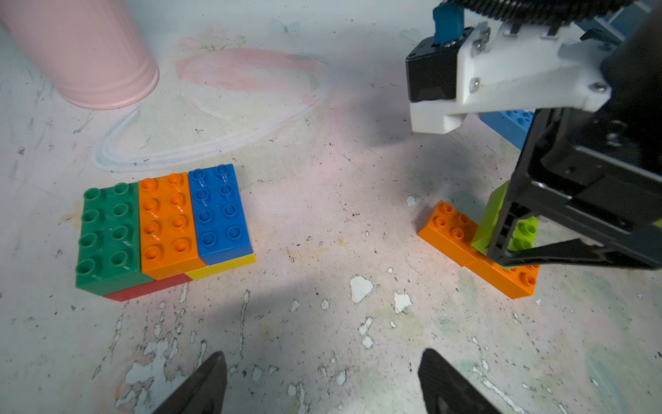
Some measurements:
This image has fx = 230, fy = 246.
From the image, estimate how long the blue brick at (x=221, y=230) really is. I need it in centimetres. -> Best guess, 6.6cm.
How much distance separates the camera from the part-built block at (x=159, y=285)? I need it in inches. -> Looks like 6.4in.
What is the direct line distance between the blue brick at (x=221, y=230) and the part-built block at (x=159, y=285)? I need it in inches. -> That's roughly 2.3in.
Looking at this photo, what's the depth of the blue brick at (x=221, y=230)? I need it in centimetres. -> I'd say 15.4cm.
